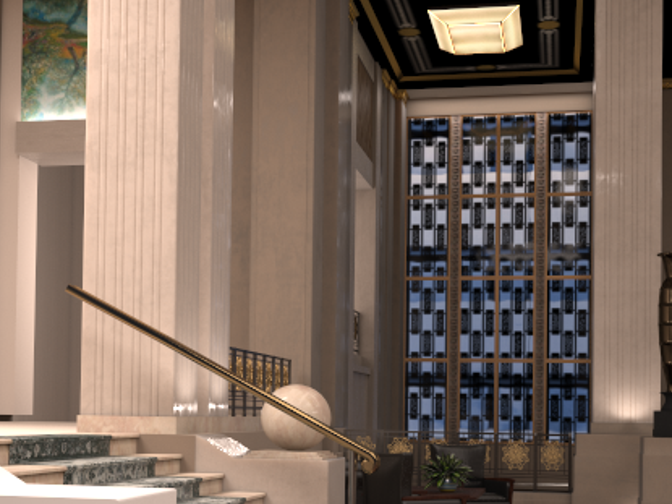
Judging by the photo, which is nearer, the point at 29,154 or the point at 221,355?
the point at 221,355

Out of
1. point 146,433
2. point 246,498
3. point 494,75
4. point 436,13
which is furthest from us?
point 494,75

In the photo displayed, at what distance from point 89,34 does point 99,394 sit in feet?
8.61

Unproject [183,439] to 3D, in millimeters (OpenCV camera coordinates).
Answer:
(-1070, 1324, 9958)

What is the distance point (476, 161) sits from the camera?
23848mm

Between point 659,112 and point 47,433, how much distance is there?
907 centimetres

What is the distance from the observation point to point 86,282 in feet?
33.5

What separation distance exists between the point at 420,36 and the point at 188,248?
10975 mm

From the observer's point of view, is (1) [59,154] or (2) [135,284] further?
(1) [59,154]

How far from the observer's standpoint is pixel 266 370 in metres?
14.2

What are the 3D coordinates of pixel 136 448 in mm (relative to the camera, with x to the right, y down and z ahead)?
(-1411, 1390, 9994)

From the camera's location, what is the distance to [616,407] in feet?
52.1

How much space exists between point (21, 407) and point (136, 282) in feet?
25.1

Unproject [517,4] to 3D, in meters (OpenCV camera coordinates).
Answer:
(2.31, -3.19, 19.16)

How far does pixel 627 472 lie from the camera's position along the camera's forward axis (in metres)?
15.5

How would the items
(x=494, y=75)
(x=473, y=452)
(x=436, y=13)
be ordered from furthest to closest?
(x=494, y=75) > (x=436, y=13) > (x=473, y=452)

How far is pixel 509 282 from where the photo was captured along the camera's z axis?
23.6m

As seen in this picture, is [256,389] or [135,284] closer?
[256,389]

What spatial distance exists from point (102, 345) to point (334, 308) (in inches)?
257

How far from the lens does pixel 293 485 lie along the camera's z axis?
9.81 meters

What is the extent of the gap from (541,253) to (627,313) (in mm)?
7560

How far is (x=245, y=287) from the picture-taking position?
54.6 ft

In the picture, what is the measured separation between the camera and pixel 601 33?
16.4 m
